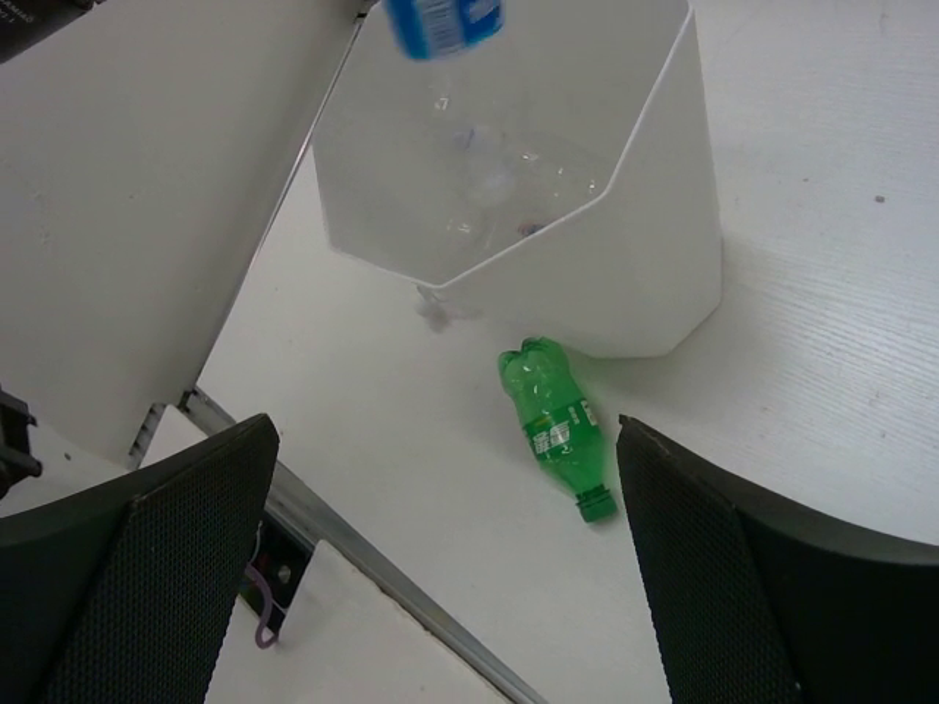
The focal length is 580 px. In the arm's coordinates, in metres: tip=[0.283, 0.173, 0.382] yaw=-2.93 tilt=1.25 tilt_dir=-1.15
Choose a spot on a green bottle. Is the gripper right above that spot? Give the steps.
Green bottle: at (555, 417)
Spot straight below the gripper: (713, 504)
Error right in the image ≈ -0.106 m
Error up in the image ≈ 0.070 m
Image right, in the arm's axes = (cos(yaw), sin(yaw)) = (cos(-2.93), sin(-2.93)) = (-0.978, -0.210)
Image up, in the arm's axes = (-sin(yaw), cos(yaw)) = (0.210, -0.978)
Move = error right · image right + error up · image up = -0.106 · (-0.978, -0.210) + 0.070 · (0.210, -0.978) = (0.118, -0.046) m
New position = tip + move = (0.283, 0.173) + (0.118, -0.046) = (0.401, 0.127) m
Length of the move = √(0.118² + (-0.046)²) = 0.127 m
Lined up (within 0.02 m)? 0.127 ≥ 0.02, so no
